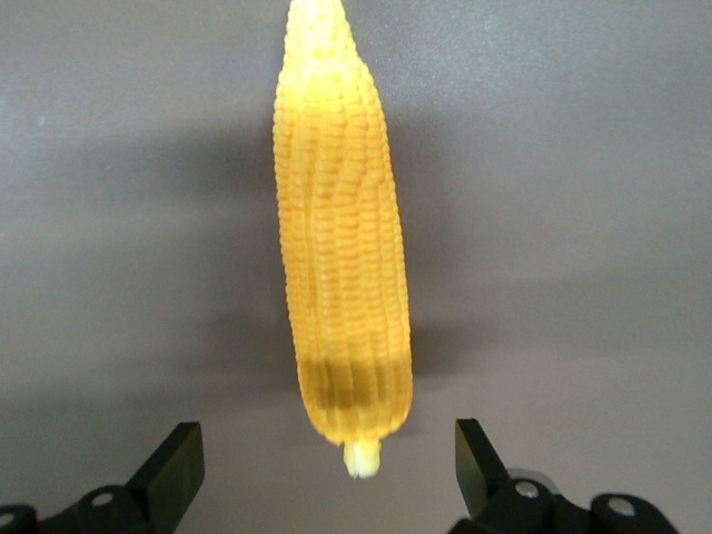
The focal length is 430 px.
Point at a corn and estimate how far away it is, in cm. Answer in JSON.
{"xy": [339, 246], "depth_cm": 15.5}
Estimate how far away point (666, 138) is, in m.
0.17
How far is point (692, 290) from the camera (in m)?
0.20
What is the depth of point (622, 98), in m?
0.17
